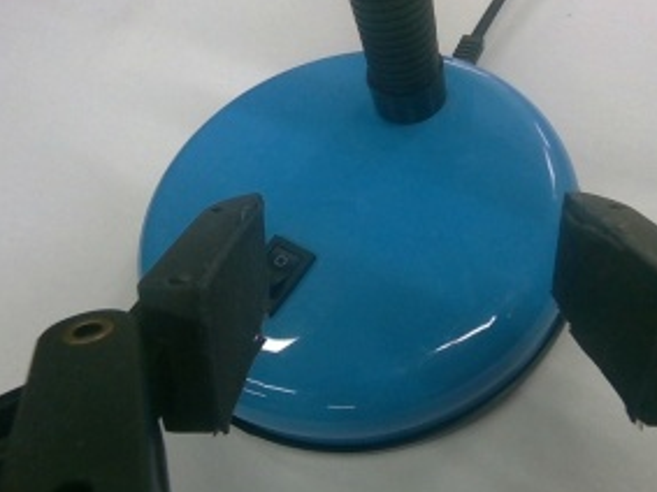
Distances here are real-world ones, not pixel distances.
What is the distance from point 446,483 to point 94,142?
201 mm

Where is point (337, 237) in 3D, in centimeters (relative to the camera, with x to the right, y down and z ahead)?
(0.3, -0.2, 14.8)

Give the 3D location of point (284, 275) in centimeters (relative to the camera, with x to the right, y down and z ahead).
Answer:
(-1.2, 0.8, 14.5)

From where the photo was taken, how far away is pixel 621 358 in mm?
78

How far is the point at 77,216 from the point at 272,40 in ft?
0.387

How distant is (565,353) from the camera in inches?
5.36

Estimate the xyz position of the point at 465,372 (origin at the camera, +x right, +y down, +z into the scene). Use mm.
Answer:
(35, 32, 125)

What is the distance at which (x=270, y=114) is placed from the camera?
0.182m

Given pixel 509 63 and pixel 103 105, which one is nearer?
pixel 509 63

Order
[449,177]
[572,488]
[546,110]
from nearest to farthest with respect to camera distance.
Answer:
1. [572,488]
2. [449,177]
3. [546,110]

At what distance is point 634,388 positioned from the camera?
2.94 inches

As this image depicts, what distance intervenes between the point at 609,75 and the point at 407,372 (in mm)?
145

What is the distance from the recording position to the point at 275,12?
0.836 feet

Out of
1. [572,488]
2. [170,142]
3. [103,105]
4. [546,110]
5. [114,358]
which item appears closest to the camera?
[114,358]

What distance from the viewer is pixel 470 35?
0.201 metres

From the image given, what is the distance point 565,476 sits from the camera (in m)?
0.121

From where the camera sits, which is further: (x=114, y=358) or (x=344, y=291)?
(x=344, y=291)

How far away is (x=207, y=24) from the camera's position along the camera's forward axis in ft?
0.863

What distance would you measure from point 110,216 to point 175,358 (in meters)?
0.150

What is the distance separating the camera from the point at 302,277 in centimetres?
14.4

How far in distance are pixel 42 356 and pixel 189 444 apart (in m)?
0.097

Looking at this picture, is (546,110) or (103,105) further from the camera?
(103,105)

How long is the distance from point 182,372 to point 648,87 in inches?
7.53
